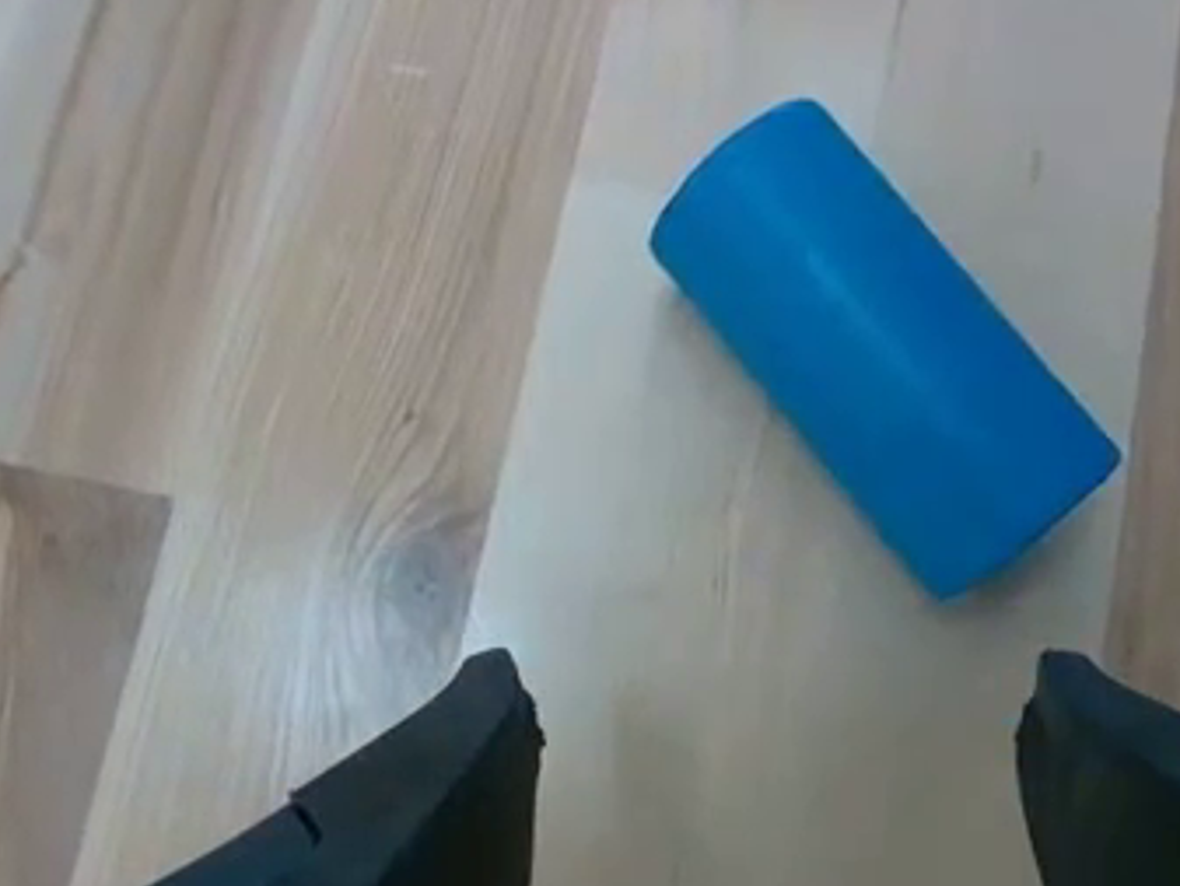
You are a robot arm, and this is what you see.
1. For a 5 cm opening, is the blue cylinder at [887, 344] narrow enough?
Yes.
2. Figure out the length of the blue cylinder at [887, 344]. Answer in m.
0.061 m.
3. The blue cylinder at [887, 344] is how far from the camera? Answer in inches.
5.3 in.
